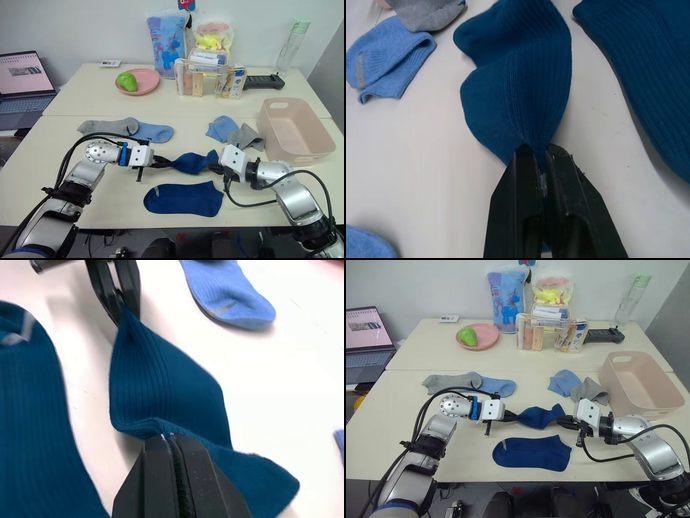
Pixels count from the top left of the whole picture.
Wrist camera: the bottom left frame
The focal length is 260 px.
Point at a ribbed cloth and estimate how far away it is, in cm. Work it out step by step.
Position in the image: (161, 389)
Edge pixels: (111, 360), (290, 502)
Size in the image = √((290 - 111)² + (502 - 360)²) = 228 px
Physical size ≈ 13.7 cm
Depth = focal length × physical size / size in the image = 260 × 13.7 / 228 = 15.6 cm
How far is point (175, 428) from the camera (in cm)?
13.4
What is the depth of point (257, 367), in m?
0.223
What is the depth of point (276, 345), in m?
0.245
